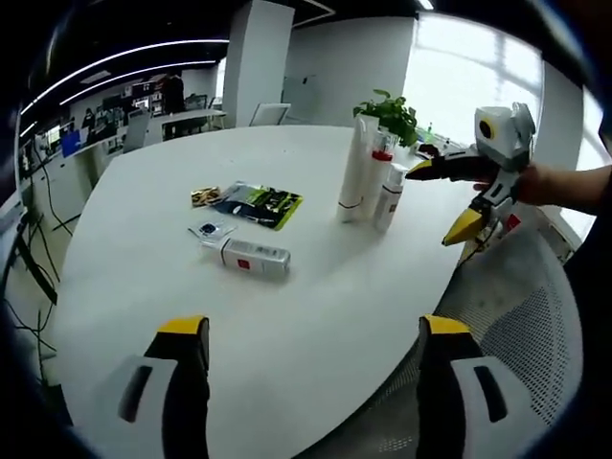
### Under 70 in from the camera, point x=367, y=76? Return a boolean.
false

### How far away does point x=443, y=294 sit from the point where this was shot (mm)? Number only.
251

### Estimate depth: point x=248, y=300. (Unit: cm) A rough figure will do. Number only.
22

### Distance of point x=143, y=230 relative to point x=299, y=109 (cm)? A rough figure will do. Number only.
362

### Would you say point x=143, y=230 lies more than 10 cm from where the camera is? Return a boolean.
true

